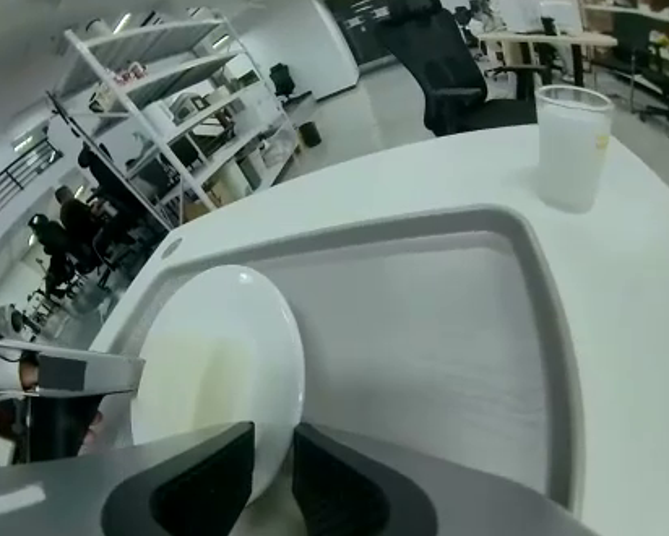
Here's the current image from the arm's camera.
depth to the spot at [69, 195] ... 4.5 feet
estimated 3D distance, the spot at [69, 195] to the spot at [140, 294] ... 7.9 feet
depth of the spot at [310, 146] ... 7.9 feet
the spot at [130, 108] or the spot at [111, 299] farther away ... The spot at [111, 299]
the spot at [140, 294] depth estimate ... 0.8 feet
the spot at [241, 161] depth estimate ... 5.1 feet
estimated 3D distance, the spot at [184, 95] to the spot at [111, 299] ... 5.1 feet
